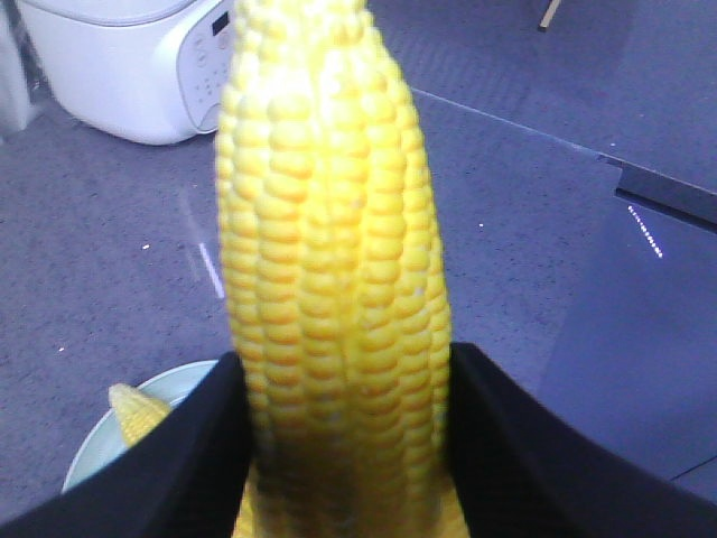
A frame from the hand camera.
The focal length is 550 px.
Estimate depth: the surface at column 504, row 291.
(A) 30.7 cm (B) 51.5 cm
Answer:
(B)
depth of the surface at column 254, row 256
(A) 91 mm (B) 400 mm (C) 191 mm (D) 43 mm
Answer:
(A)
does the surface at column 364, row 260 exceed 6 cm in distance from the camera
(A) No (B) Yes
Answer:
(B)
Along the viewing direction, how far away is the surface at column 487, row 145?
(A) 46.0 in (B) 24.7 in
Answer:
(B)
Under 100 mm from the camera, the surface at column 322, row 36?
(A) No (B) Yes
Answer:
(B)
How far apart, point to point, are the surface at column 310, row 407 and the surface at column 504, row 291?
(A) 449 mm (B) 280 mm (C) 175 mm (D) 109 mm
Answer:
(A)
